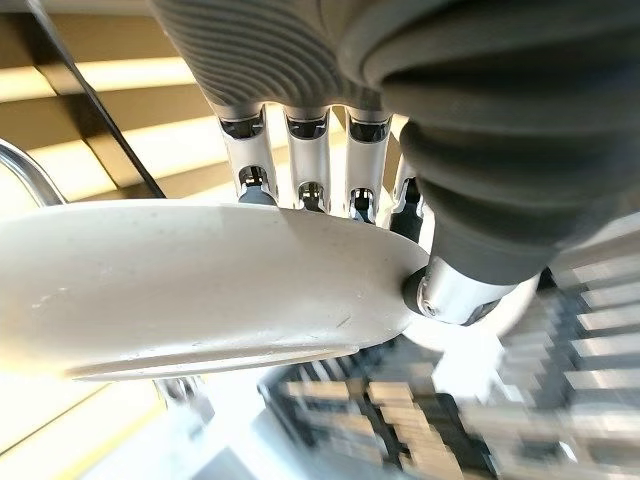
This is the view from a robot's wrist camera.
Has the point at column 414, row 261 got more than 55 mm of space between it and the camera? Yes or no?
yes
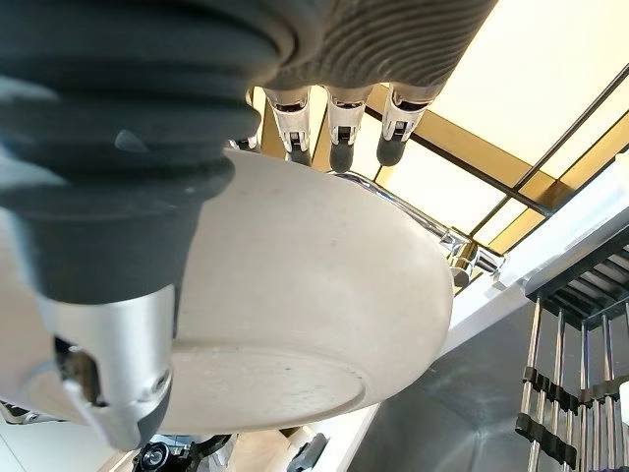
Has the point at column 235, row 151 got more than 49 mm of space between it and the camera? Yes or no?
yes
